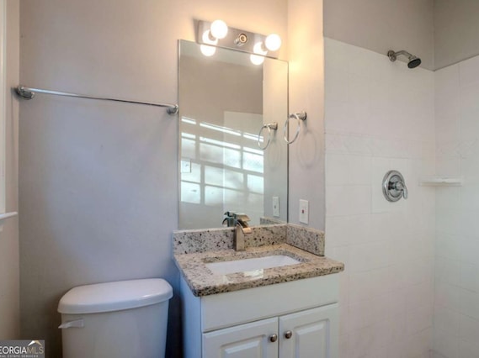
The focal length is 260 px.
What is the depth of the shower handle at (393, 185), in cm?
154.0
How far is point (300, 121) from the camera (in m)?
1.502
